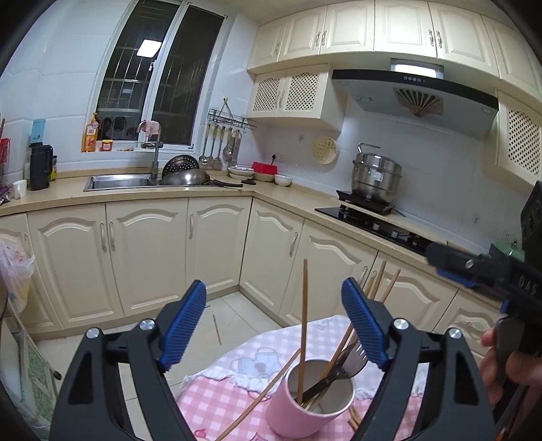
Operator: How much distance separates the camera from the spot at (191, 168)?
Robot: The camera is 1235 millimetres from the spot at (191, 168).
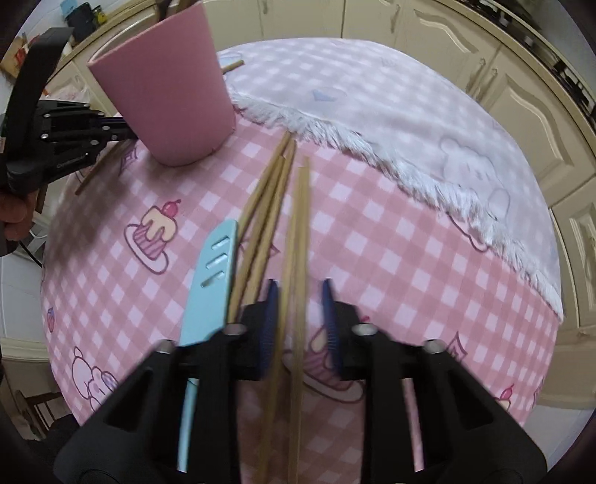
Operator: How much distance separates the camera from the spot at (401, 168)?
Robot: The camera is 144 millimetres from the spot at (401, 168).
